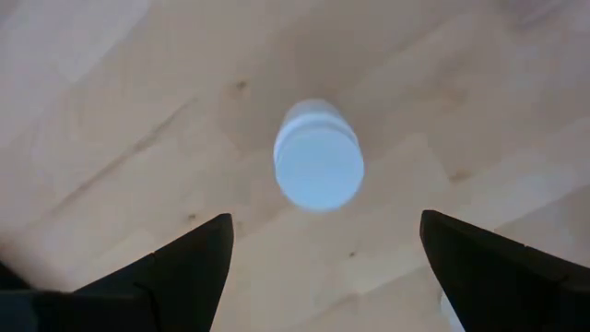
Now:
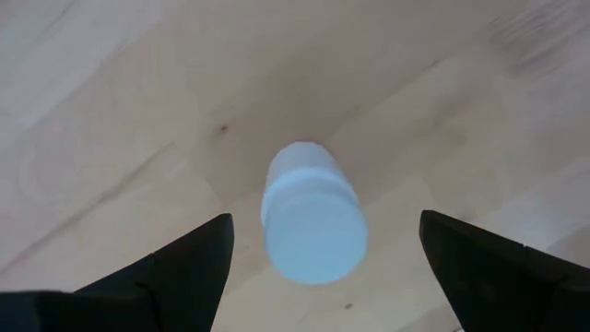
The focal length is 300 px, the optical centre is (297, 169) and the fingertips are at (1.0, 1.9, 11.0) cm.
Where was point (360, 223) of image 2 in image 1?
[356, 159]
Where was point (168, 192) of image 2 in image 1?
[191, 144]
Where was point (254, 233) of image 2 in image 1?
[269, 179]
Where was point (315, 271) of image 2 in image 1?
[317, 198]
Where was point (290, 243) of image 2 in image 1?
[296, 172]
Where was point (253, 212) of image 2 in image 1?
[267, 161]
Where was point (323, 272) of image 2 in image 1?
[323, 199]
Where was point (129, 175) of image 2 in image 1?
[157, 129]
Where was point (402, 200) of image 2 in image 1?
[403, 158]
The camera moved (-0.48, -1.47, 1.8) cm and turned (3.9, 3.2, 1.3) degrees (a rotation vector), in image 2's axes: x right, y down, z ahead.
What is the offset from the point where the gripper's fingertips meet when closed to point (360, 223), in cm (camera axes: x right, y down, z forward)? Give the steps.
Same point in image 1: (356, 159)
Lens distortion: small
Corrected for the turn = (356, 159) rotated by (-3.9, -3.2, -1.3) degrees = (339, 178)
Disparity in y = 178 − 223 = -45 px
Pixels from centre = 178 − 169 = 9 px
Depth = (focal length × move down − pixels from centre × move ahead) / disparity = (300 × (-1.47) − 9 × 1.8) / (-45) = (-441 − 16.2) / (-45) = -457.2 / (-45) = 10.2 cm
Right of the camera = (x − centre x) × depth / focal length = (360 − 297) × 10.2 / 300 = 2.1 cm
Down from the camera = (y − centre y) × depth / focal length = (223 − 169) × 10.2 / 300 = 1.8 cm
From the fingertips = (right, down, depth) − fingertips = (2.1, 1.8, 10.2) − (1.0, 1.9, 11.0) = (1.1, -0.1, -0.8) cm
Between the fingers? yes
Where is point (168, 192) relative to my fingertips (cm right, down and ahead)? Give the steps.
Same point in image 1: (191, 144)
Lens distortion: small
Corrected for the turn = (191, 144) rotated by (-3.9, -3.2, -1.3) degrees = (172, 167)
Disparity in y = 167 − 192 = -25 px
Pixels from centre = 167 − 169 = -2 px
Depth = (focal length × move down − pixels from centre × move ahead) / disparity = (300 × (-1.47) − (-2) × 1.8) / (-25) = (-441 − (-3.6)) / (-25) = -437.4 / (-25) = 17.5 cm
Right of the camera = (x − centre x) × depth / focal length = (168 − 297) × 17.5 / 300 = -7.5 cm
Down from the camera = (y − centre y) × depth / focal length = (192 − 169) × 17.5 / 300 = 1.3 cm
From the fingertips = (right, down, depth) − fingertips = (-7.5, 1.3, 17.5) − (1.0, 1.9, 11.0) = (-8.5, -0.6, 6.5) cm
Between the fingers? no
